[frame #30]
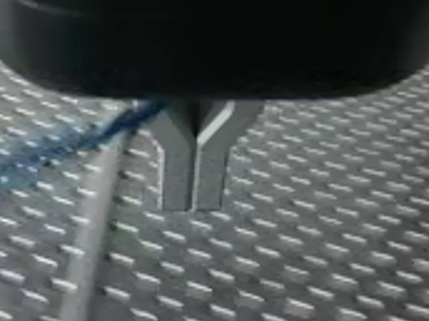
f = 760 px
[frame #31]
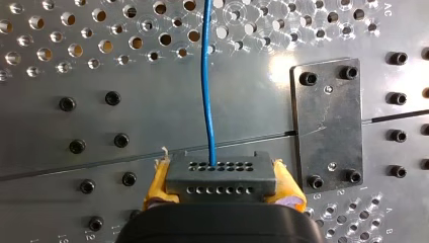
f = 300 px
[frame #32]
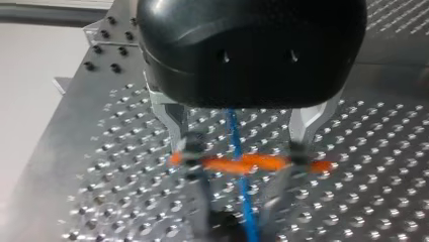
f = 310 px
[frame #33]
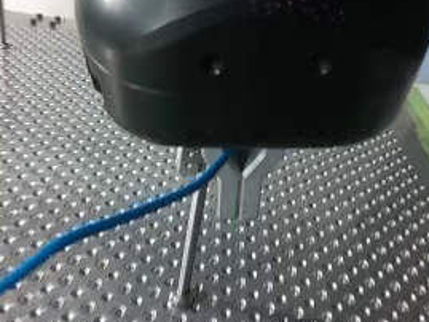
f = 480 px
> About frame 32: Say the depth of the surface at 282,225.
0.23 meters
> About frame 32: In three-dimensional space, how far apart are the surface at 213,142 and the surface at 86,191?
0.11 meters
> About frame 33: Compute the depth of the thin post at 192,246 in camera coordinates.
0.30 meters
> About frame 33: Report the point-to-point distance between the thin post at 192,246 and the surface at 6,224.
0.16 meters
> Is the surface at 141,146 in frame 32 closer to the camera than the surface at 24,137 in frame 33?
Yes
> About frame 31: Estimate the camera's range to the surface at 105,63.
0.21 meters
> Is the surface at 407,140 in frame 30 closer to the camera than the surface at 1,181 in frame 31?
No
